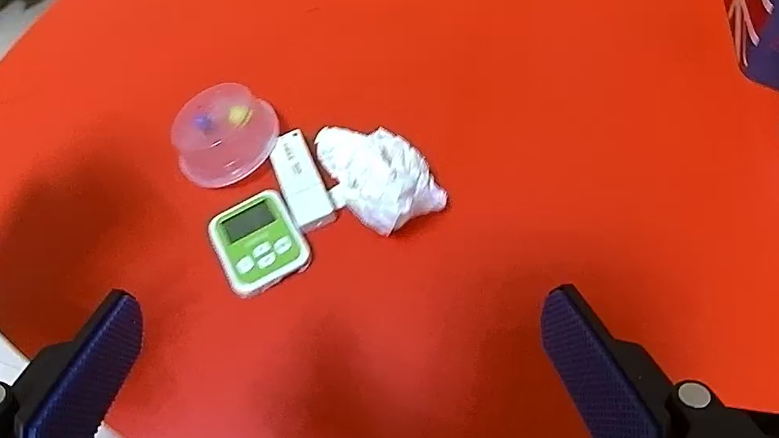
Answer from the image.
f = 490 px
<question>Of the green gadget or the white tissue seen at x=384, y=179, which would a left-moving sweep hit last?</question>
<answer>the green gadget</answer>
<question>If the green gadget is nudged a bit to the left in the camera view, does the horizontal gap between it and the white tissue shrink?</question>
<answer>no</answer>
